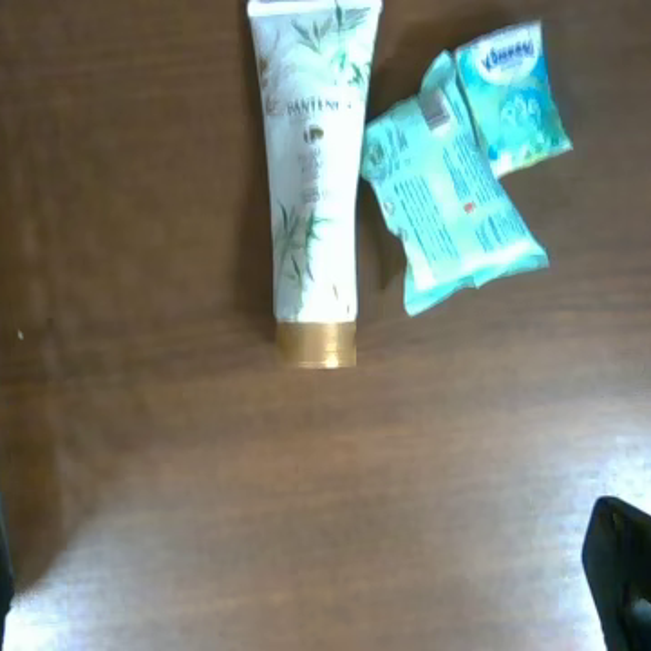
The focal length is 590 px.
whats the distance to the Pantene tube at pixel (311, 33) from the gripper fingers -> Around 12.1 in
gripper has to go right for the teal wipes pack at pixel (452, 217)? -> Yes
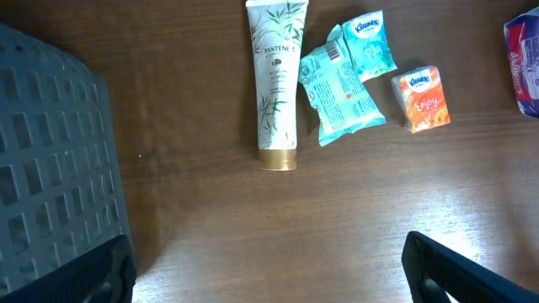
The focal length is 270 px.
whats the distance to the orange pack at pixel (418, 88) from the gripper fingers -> Around 12.7 in
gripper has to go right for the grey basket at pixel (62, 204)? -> No
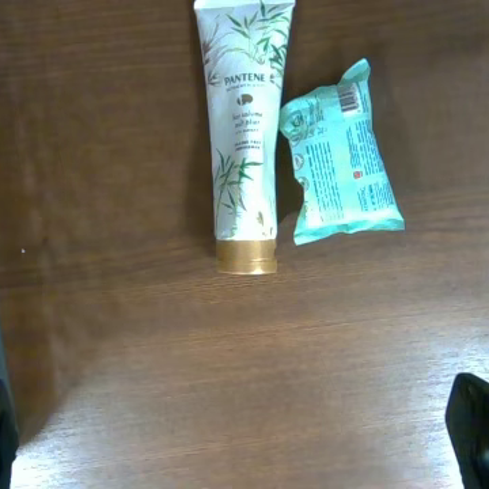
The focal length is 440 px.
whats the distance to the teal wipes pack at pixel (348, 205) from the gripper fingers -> Around 10.3 in
